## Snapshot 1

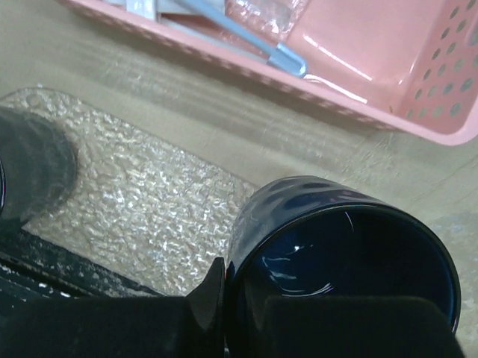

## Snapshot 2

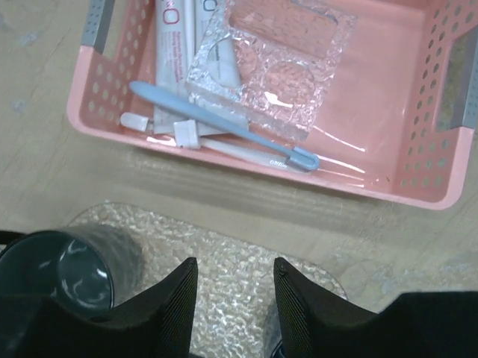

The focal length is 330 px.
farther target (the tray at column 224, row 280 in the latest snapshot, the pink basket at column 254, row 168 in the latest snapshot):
tray
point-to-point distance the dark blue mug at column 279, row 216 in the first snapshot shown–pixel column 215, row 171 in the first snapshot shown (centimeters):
15
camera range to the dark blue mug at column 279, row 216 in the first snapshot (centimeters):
12
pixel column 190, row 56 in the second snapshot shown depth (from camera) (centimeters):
29
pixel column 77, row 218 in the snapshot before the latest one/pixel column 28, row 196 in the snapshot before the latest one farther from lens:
pixel column 77, row 218 in the snapshot before the latest one
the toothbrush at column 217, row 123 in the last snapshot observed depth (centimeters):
29
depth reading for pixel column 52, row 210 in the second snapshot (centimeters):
32
